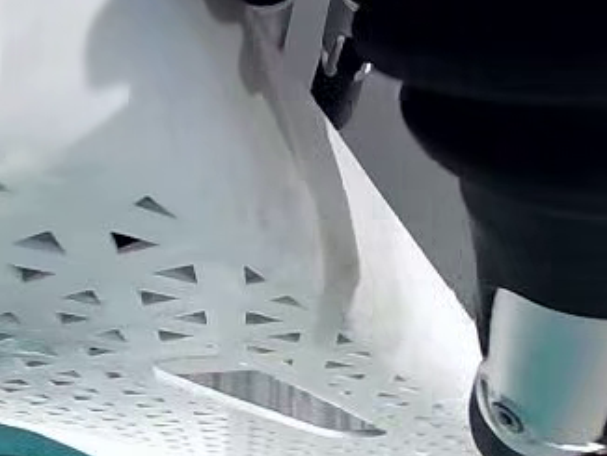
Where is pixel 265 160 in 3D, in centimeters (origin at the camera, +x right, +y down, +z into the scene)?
(-0.6, -1.0, 8.4)

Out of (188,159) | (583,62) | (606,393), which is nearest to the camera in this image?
(583,62)

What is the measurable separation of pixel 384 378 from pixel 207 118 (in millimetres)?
90

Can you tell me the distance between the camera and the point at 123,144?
6.7 centimetres

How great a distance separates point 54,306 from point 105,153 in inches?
1.74

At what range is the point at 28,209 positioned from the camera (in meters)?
0.07

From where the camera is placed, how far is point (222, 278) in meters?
0.09

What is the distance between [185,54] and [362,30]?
2.3 centimetres

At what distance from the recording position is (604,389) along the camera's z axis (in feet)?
0.33

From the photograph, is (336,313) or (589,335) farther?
(336,313)

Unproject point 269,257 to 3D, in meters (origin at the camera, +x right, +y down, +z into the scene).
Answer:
(-0.006, 0.005, 0.090)

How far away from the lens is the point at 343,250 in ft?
0.34

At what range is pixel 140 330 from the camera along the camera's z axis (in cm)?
11.0

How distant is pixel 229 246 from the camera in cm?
8.6

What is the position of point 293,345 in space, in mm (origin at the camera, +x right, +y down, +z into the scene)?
(-2, 24, 116)

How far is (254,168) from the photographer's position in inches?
3.23

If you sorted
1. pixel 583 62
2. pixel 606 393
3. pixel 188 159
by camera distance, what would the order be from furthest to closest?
pixel 606 393
pixel 188 159
pixel 583 62

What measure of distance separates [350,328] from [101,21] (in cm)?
7.6

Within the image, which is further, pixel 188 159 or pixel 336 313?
pixel 336 313

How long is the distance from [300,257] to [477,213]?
3.1 centimetres

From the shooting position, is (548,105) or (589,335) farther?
(589,335)

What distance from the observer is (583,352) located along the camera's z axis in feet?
0.30
